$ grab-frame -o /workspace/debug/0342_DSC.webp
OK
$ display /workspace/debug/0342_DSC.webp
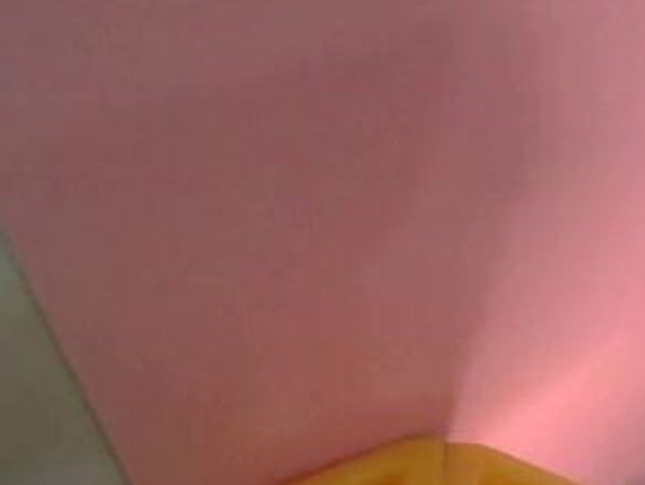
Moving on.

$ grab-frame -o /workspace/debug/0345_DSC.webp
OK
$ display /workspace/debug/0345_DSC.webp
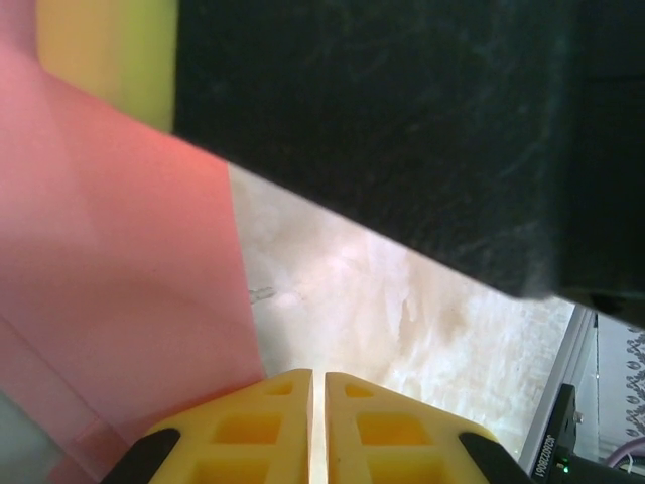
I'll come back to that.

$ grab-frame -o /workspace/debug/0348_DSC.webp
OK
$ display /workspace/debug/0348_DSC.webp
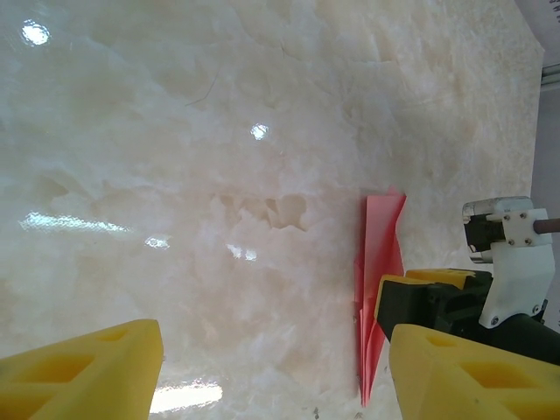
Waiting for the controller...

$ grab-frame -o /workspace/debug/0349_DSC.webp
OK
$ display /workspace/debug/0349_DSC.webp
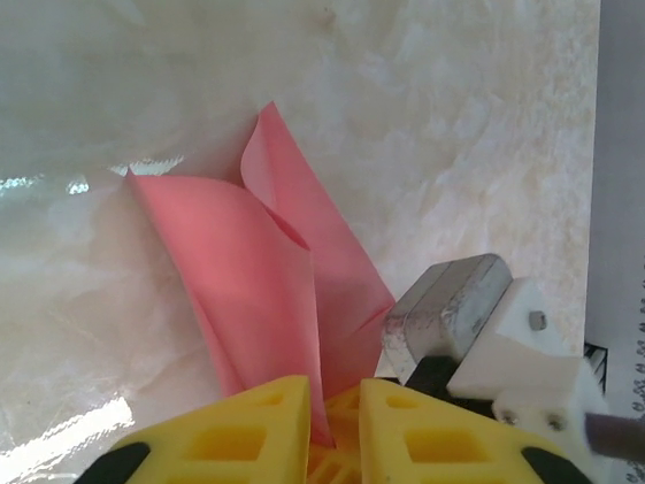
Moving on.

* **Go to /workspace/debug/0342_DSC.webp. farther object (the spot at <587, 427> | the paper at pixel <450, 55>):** spot at <587, 427>
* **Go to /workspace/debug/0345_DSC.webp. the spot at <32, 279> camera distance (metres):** 0.060
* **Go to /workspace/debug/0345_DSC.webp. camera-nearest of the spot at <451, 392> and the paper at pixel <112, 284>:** paper at pixel <112, 284>
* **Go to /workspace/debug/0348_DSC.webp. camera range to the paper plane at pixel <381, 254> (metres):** 0.334
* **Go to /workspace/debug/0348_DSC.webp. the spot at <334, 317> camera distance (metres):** 0.294
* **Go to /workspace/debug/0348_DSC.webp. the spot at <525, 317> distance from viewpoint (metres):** 0.197
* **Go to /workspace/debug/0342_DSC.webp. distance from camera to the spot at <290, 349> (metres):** 0.074
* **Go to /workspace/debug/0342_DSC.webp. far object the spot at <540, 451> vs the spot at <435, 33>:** spot at <540, 451>
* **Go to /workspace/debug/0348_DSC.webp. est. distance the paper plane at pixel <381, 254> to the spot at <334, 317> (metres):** 0.083
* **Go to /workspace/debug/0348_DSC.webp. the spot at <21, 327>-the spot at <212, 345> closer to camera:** spot at <21, 327>
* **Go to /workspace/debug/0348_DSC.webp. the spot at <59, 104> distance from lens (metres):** 0.164
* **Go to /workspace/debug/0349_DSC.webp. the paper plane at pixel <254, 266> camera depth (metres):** 0.153
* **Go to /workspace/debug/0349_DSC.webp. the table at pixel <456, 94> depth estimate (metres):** 0.264
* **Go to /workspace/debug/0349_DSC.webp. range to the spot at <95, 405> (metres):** 0.143
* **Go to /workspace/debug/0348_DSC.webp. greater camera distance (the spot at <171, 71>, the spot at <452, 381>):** spot at <171, 71>
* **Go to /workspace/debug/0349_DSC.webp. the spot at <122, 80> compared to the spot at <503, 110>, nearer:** spot at <122, 80>
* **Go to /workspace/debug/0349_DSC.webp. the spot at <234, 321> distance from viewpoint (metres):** 0.156
